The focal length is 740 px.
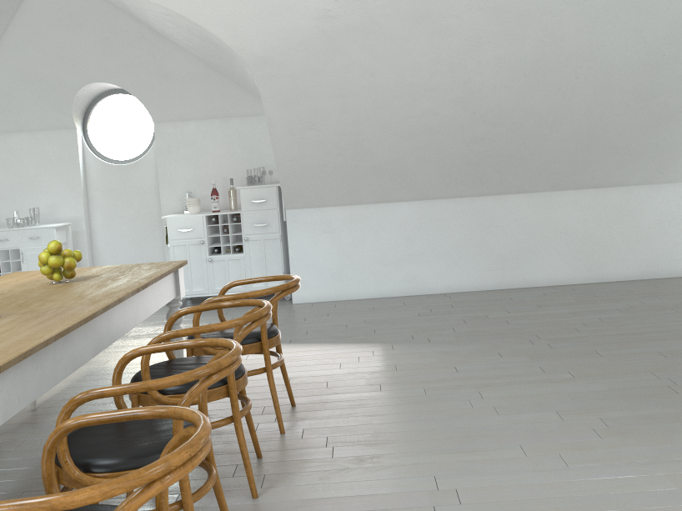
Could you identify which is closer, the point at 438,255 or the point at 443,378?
the point at 443,378

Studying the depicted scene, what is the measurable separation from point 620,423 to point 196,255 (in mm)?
4808

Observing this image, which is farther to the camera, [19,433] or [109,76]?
[109,76]

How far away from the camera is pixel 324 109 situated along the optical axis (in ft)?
19.1

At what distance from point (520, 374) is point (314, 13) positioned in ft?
8.92

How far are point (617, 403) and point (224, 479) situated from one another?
1.97 metres

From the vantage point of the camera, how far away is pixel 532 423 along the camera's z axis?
3.54 m

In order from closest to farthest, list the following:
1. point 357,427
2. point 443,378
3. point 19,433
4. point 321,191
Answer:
point 357,427, point 19,433, point 443,378, point 321,191

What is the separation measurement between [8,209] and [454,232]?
4.65 m

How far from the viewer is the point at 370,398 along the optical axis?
410 centimetres

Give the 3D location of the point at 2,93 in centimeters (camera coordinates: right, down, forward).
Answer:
(-334, -160, 729)

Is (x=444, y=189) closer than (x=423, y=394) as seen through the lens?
No

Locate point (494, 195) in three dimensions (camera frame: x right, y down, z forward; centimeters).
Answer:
(147, -57, 701)

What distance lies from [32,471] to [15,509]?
2267 mm

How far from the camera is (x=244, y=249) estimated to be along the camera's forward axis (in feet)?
24.0

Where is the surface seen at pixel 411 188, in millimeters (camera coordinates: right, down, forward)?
(657, -622, 6847)

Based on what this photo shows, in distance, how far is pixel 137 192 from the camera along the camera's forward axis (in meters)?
7.91

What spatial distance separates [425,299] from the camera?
6.87 meters

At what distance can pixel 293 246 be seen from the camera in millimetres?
7102

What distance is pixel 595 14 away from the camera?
507 cm

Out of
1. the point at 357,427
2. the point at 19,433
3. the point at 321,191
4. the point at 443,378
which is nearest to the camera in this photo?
the point at 357,427

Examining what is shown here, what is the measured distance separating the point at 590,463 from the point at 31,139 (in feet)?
21.8

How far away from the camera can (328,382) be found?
4471mm
